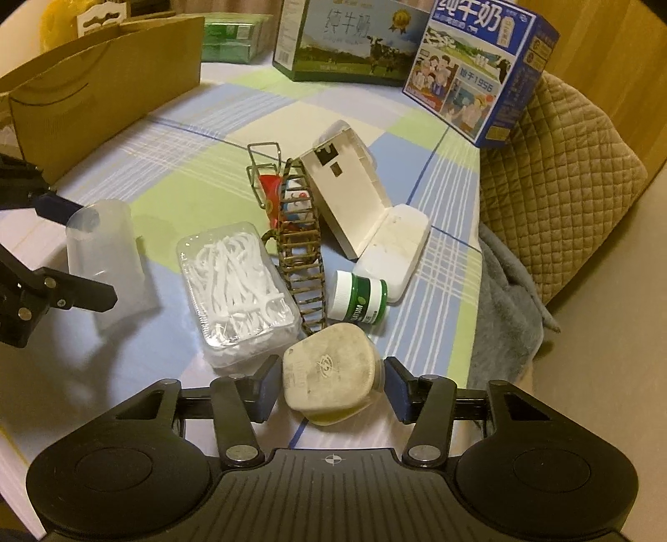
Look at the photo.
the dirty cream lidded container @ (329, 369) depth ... 5.9 inches
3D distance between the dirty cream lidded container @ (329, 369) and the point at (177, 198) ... 8.2 inches
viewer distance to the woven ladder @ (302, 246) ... 7.9 inches
